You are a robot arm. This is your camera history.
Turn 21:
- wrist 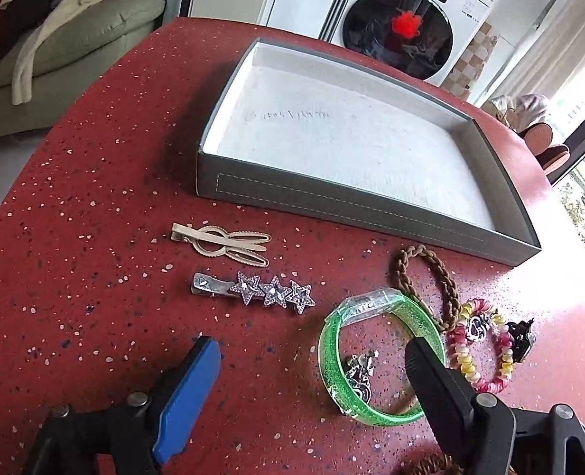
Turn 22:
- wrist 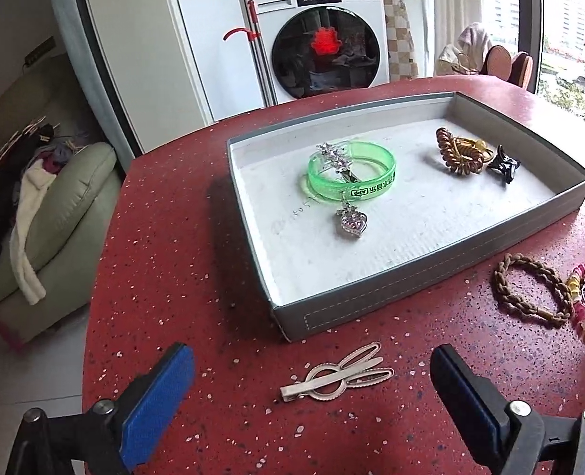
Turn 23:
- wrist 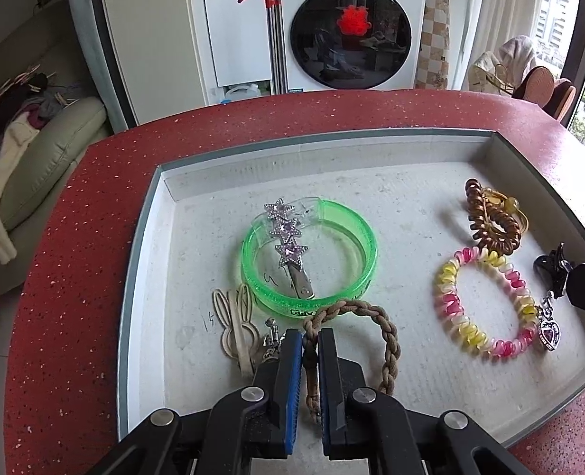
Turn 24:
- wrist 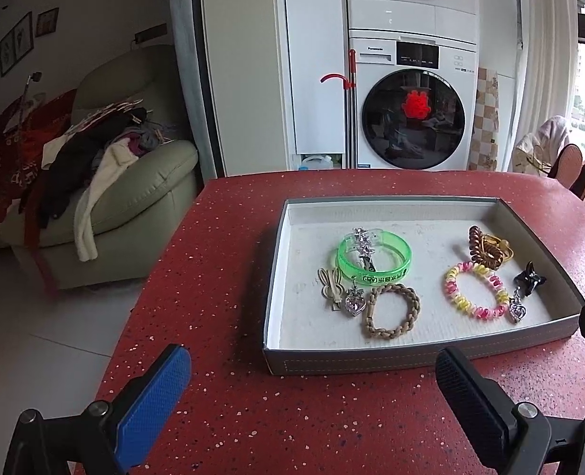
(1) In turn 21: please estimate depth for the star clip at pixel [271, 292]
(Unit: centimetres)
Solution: 14.3
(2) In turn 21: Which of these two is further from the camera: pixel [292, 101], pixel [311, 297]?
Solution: pixel [292, 101]
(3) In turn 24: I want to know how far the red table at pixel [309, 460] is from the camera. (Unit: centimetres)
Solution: 14.3
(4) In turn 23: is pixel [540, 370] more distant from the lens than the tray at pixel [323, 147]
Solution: No
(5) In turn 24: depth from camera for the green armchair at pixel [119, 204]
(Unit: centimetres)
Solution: 82.2
